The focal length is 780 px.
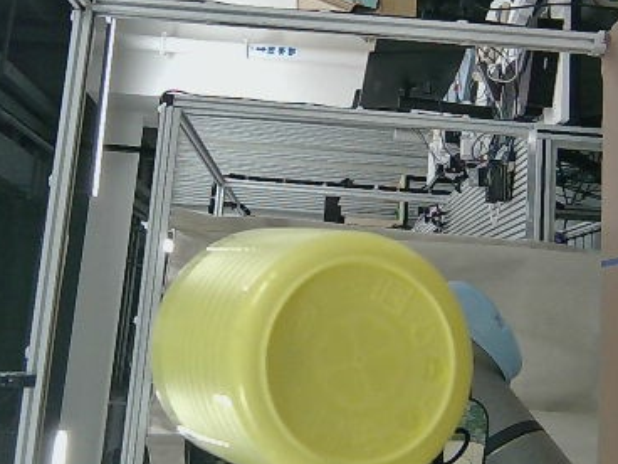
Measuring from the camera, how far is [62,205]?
1.29 m

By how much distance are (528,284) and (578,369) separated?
0.23 m

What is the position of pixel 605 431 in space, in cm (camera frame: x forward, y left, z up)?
(124.2, -46.9, -31.4)

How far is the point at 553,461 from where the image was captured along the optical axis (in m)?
0.47

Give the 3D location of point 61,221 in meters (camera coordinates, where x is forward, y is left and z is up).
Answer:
(1.288, 0.409, 0.018)

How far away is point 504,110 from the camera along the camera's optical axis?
87.64 inches

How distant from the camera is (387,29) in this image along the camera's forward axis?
4.333 ft

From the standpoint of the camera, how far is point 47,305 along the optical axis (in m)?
1.27

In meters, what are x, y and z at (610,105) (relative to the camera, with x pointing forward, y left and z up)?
(1.300, -0.510, 0.215)

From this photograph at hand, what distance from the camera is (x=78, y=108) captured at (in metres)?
1.32

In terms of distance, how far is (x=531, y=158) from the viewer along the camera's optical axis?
1.93 m

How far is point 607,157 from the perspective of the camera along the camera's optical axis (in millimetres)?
1304

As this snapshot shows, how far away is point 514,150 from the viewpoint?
6.748ft
